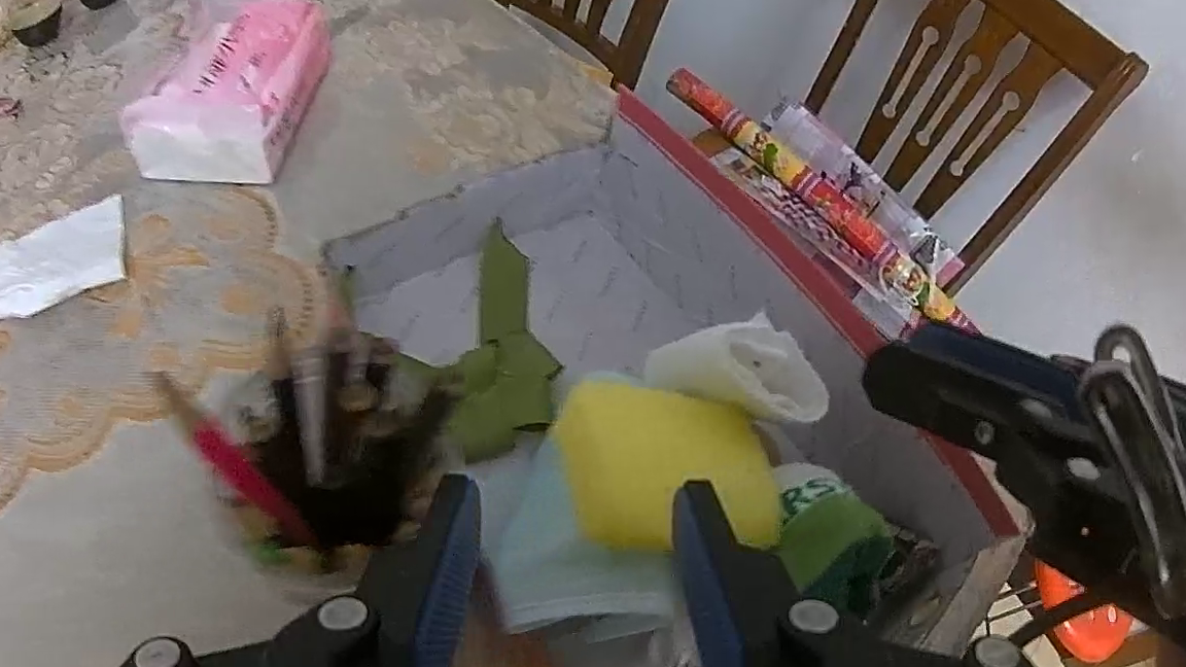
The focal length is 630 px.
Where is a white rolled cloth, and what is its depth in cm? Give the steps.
Position in the image: (753, 366)
Endpoints: (675, 340), (826, 388)
Span in the image = sqrt((826 - 675)^2 + (388 - 340)^2) = 158 px
Physical span ≈ 5.6 cm
Depth = focal length * physical span / span in the image = 630 * 5.6 / 158 = 22.3 cm
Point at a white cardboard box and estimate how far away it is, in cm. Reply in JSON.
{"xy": [557, 207], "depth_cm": 34.8}
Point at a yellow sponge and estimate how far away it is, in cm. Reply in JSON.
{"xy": [660, 454], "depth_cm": 19.3}
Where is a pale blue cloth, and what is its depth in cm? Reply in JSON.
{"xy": [578, 577], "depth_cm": 18.4}
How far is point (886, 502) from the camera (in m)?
0.258
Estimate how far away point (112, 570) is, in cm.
20.8
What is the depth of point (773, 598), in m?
0.082
